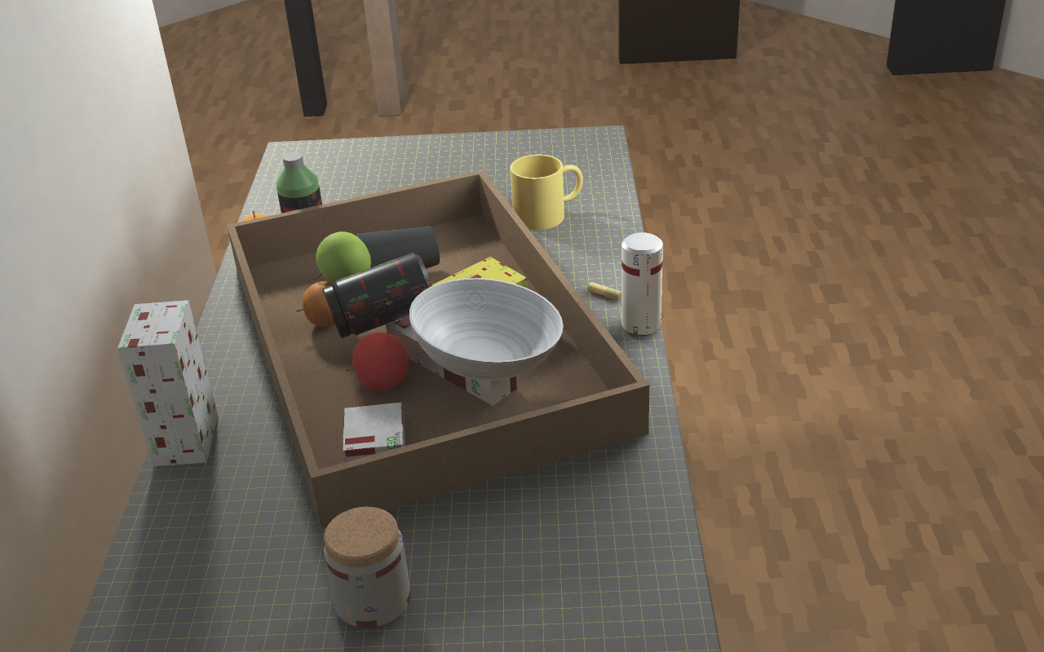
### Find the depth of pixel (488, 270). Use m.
Maybe 1.60 m.

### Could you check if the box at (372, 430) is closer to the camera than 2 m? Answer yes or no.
yes

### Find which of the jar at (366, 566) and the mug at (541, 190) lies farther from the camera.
The mug is further away.

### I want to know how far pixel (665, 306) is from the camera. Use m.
I'd estimate 2.69 m.

